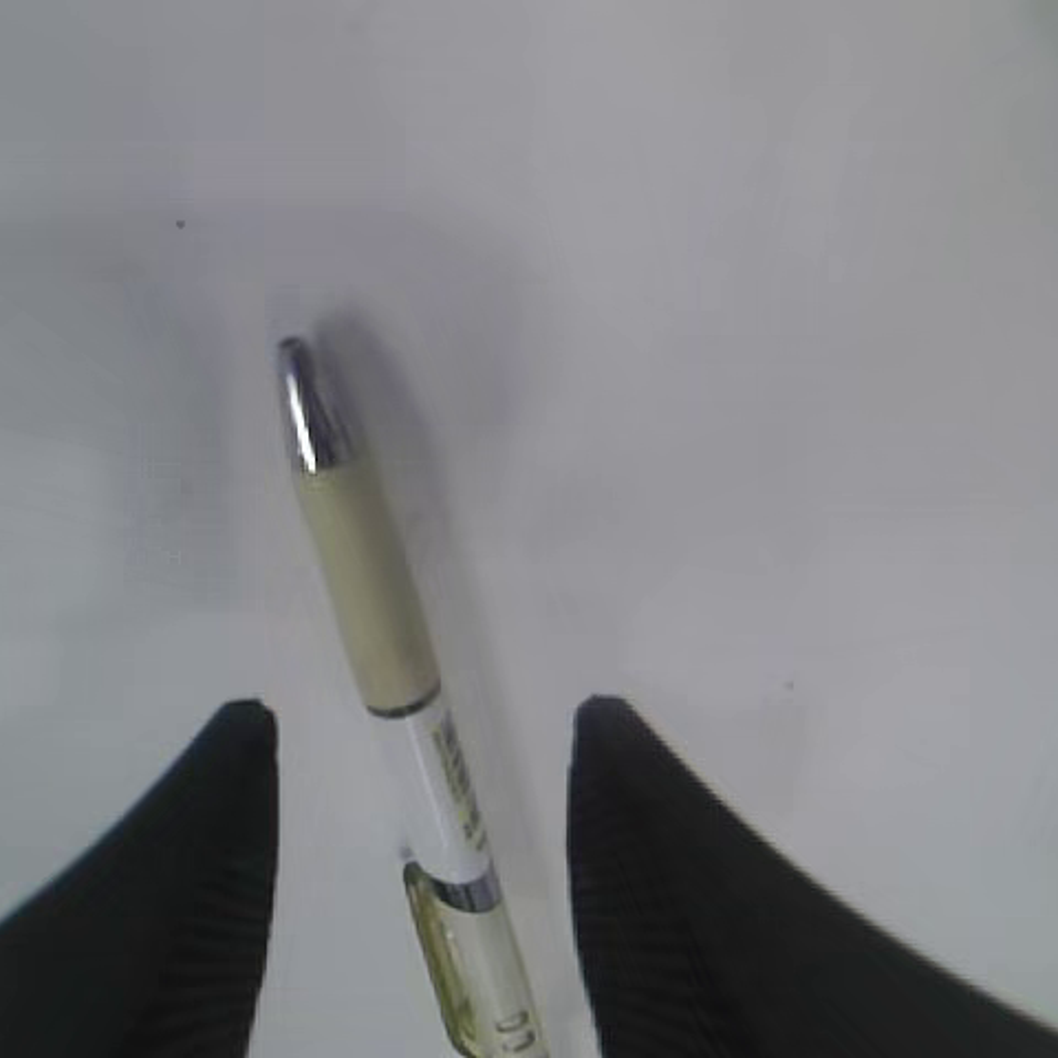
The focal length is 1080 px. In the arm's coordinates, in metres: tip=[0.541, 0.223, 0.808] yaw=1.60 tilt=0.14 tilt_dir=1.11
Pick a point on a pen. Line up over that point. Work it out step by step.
Pen: pixel (382, 660)
Going straight down, the gripper lands at: (395, 626)
Gap right in the image ≈ -0.002 m
Gap up in the image ≈ -0.005 m
Image right, in the arm's axes = (cos(yaw), sin(yaw)) = (cos(1.60), sin(1.60)) = (-0.029, 1.000)
Image up, in the arm's axes = (-sin(yaw), cos(yaw)) = (-1.000, -0.029)
Move = gap right × image right + gap up × image up = -0.002 × (-0.029, 1.000) + (-0.005) × (-1.000, -0.029) = (0.005, -0.002) m
Goal = tip + move = (0.541, 0.223) + (0.005, -0.002) = (0.546, 0.221) m
Length of the move = √(0.005² + (-0.002)²) = 0.005 m
Lined up already (within 0.02 m)? 0.005 < 0.02, so yes
